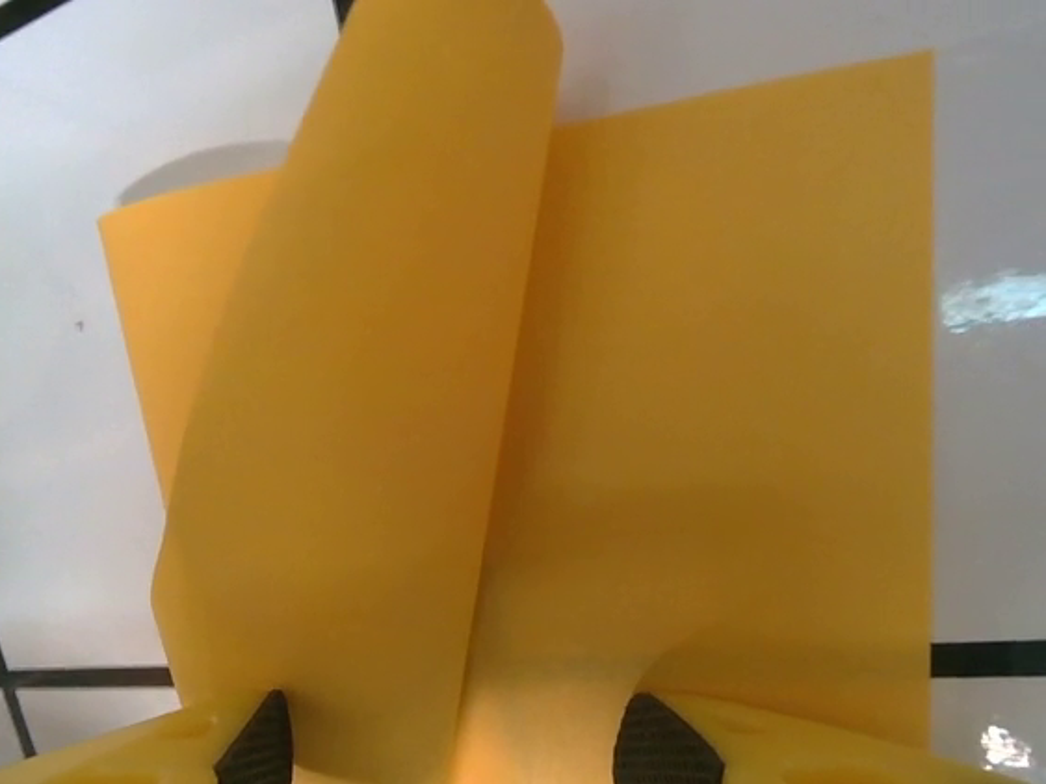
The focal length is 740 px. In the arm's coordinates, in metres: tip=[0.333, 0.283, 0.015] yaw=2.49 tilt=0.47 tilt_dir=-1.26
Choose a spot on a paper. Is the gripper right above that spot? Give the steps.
Paper: at (693, 372)
Where the gripper would land: (479, 707)
Offset right in the image ≈ 0.025 m
Offset up in the image ≈ 0.045 m
Image right, in the arm's axes = (cos(yaw), sin(yaw)) = (cos(2.49), sin(2.49)) = (-0.795, 0.606)
Image up, in the arm's axes = (-sin(yaw), cos(yaw)) = (-0.606, -0.795)
Move = offset right × image right + offset up × image up = 0.025 × (-0.795, 0.606) + 0.045 × (-0.606, -0.795) = (-0.047, -0.021) m
Goal = tip + move = (0.333, 0.283) + (-0.047, -0.021) = (0.286, 0.262) m
Distance to move = √((-0.047)² + (-0.021)²) = 0.051 m
Lined up (within 0.02 m)? 0.051 ≥ 0.02, so no
